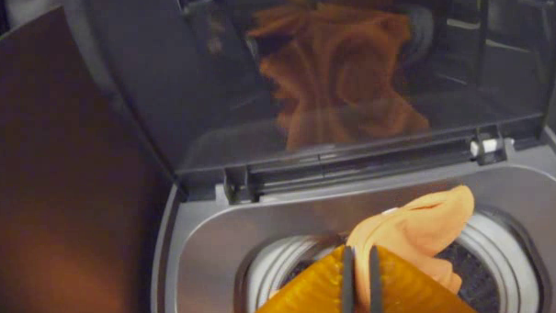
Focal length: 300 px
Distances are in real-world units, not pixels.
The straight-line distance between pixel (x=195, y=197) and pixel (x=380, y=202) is 169 millimeters.
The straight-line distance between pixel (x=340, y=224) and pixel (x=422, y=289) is 120 millimeters.
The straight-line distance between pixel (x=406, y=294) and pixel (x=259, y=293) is 134 millimeters.
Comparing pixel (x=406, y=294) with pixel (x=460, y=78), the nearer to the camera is pixel (x=406, y=294).
